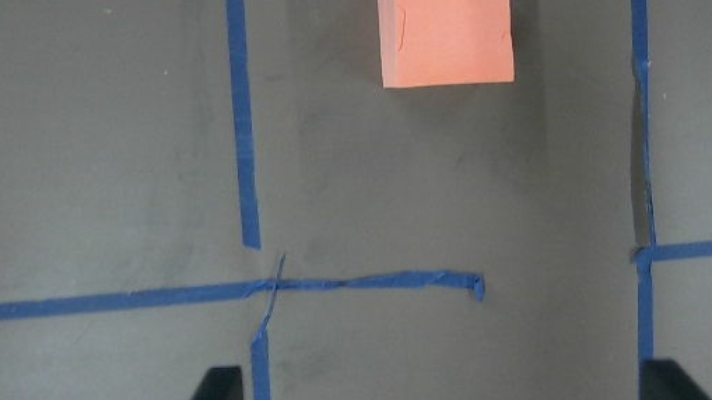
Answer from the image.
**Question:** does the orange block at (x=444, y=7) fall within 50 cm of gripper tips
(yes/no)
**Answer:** Yes.

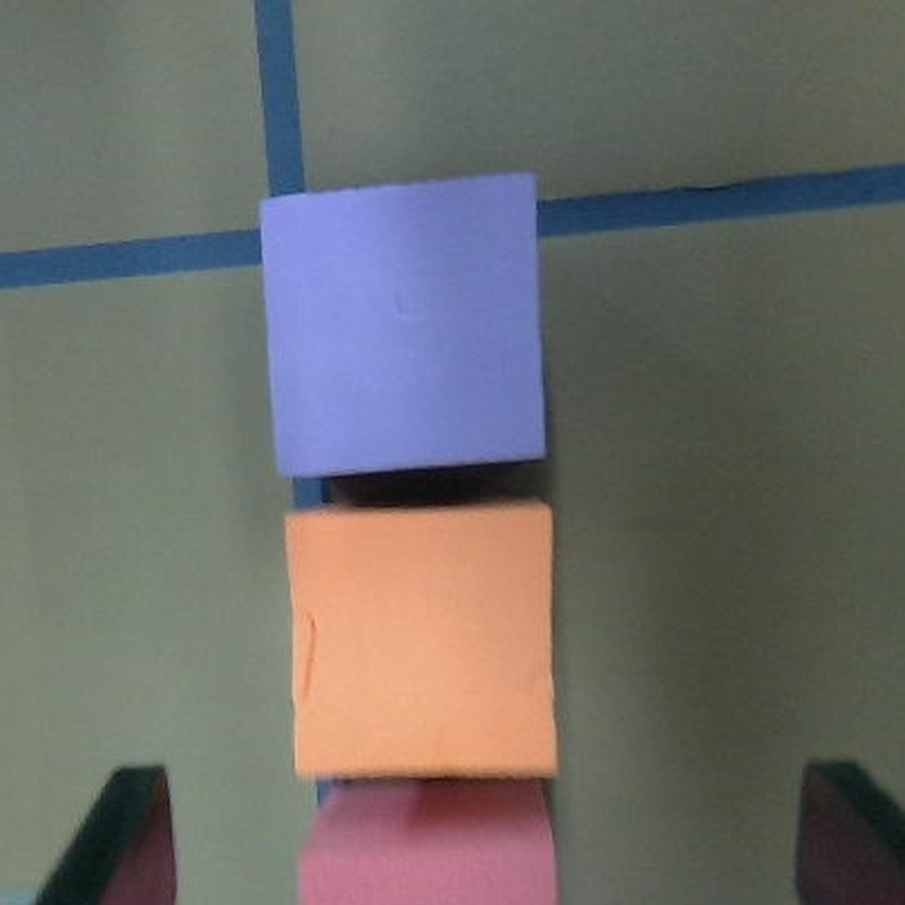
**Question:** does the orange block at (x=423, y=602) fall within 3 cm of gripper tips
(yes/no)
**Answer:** No.

